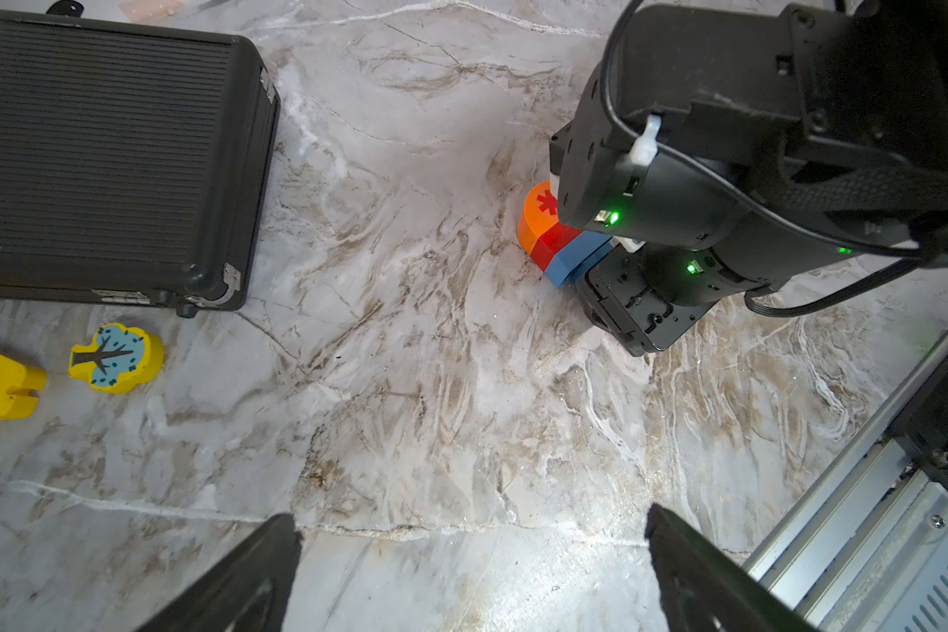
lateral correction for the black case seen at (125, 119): left
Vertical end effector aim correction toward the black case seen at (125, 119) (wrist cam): up
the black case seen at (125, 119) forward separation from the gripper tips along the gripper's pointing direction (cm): 23.7
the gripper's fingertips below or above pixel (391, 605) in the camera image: above
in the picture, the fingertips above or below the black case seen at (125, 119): below
